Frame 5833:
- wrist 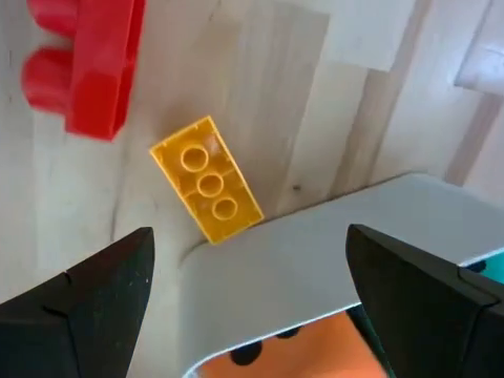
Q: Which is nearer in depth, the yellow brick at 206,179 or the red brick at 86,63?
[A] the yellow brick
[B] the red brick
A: [B]
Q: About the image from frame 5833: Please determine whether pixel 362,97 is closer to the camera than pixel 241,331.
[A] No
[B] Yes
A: [A]
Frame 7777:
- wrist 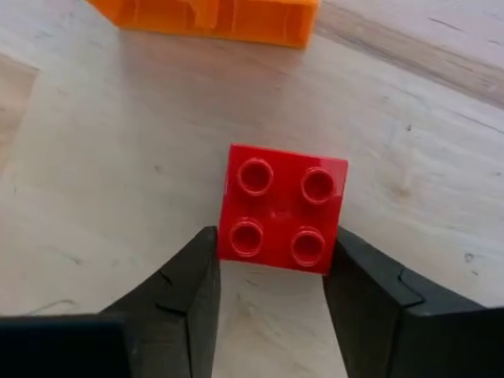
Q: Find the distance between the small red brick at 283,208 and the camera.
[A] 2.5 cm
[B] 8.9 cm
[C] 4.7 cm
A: [B]
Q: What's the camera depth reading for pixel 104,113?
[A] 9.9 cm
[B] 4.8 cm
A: [A]
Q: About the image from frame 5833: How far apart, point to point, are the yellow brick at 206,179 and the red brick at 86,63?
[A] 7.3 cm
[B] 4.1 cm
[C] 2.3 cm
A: [A]
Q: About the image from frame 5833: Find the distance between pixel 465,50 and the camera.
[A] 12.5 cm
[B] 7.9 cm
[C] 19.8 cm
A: [C]
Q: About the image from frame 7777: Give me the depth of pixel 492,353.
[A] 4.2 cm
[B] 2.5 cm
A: [A]
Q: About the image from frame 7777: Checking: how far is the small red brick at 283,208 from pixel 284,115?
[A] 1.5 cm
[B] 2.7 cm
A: [B]
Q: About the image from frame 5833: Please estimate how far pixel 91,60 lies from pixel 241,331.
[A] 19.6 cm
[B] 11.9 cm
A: [B]
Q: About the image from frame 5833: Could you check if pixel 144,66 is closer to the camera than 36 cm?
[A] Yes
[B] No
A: [A]
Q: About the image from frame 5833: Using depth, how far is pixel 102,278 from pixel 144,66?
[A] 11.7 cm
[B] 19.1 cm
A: [A]
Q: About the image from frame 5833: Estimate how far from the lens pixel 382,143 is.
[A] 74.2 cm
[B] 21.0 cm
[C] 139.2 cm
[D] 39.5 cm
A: [B]
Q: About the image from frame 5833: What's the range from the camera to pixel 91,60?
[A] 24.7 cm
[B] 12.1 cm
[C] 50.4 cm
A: [B]
